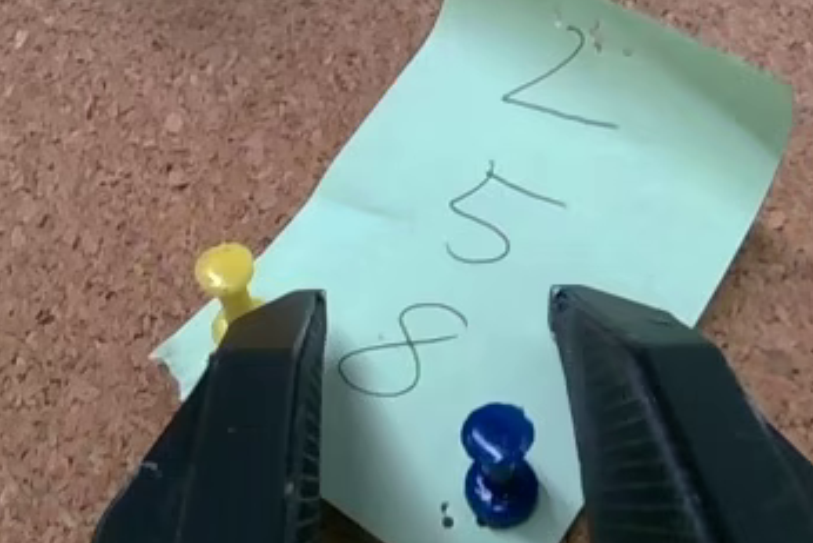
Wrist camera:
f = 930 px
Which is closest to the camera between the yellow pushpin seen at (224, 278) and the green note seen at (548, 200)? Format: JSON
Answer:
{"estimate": "yellow pushpin"}
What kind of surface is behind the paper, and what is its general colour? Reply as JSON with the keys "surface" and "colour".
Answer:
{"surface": "cork board", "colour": "brown"}
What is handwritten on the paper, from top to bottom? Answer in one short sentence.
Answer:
The digits 2, 5 and 8 are written on it.
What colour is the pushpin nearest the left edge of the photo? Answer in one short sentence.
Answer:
It is yellow.
